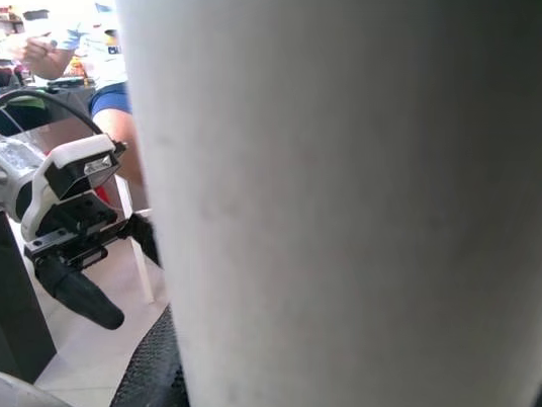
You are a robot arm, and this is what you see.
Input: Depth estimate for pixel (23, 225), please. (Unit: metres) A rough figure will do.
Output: 0.31
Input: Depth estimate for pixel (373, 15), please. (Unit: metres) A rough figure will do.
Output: 0.04
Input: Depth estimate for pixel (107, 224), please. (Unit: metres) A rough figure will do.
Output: 0.34
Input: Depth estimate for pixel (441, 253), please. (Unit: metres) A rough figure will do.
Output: 0.05
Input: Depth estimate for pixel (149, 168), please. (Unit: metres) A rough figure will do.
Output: 0.06
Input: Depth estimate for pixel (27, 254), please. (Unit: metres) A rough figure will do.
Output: 0.30
